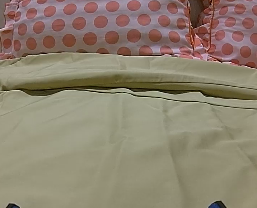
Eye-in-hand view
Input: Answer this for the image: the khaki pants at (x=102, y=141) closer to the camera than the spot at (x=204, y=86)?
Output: yes
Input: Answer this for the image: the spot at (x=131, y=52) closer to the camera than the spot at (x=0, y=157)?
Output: no
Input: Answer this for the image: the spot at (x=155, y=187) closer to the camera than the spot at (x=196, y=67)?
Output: yes
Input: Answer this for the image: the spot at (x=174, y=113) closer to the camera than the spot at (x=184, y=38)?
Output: yes
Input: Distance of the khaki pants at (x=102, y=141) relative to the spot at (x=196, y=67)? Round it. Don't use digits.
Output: twenty-six centimetres
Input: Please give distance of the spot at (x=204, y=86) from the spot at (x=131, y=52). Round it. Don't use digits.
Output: twenty-one centimetres
